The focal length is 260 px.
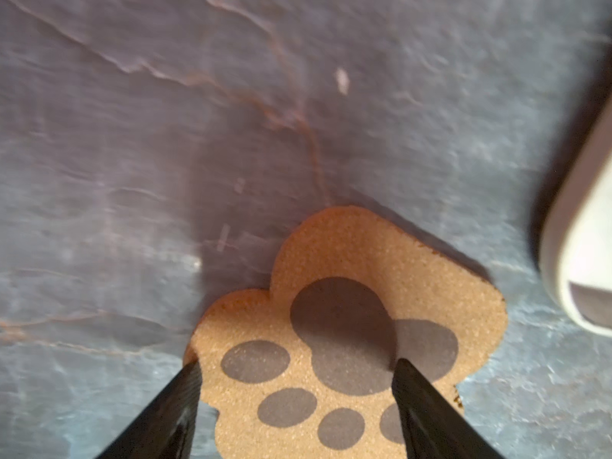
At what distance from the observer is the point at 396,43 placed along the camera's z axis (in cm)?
7.0

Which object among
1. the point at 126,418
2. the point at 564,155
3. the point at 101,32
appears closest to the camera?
the point at 101,32

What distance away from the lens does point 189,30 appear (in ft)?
0.21

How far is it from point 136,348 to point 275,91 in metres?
0.10

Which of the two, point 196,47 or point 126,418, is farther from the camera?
point 126,418

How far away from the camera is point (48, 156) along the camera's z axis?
0.07m

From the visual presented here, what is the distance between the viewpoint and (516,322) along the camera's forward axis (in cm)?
10.7

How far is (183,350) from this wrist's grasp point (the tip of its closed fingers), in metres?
0.04

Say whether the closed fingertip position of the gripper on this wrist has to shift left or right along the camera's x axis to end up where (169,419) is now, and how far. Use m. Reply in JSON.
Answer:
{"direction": "left", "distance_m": 0.034}

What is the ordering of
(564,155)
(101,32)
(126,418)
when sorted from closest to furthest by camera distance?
(101,32), (564,155), (126,418)

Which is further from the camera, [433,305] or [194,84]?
[433,305]

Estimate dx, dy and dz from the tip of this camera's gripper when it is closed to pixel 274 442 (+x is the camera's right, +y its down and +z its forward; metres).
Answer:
(-0.010, 0.037, 0.019)

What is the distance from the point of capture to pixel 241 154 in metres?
0.08

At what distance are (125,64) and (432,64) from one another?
0.08 metres

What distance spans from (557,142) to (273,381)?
0.402ft

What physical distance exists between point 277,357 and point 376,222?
0.192 ft

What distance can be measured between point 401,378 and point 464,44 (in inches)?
3.81

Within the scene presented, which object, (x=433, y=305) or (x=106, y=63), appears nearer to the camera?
(x=106, y=63)

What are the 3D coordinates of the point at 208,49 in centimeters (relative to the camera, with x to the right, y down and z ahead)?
(-2.6, -4.5, 6.7)

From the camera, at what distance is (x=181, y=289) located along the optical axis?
0.09m

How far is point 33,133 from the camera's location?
7.0 cm

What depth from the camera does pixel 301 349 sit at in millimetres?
96

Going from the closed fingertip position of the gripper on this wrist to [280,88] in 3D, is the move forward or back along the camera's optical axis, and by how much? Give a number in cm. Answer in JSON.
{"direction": "back", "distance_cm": 2.3}

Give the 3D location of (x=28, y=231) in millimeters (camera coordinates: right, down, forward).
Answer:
(-89, 0, 79)

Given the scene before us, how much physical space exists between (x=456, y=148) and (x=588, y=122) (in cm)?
4.0

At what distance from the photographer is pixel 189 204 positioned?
8.1 cm

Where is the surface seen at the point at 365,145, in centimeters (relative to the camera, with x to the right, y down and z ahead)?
(1.8, -2.4, 7.9)
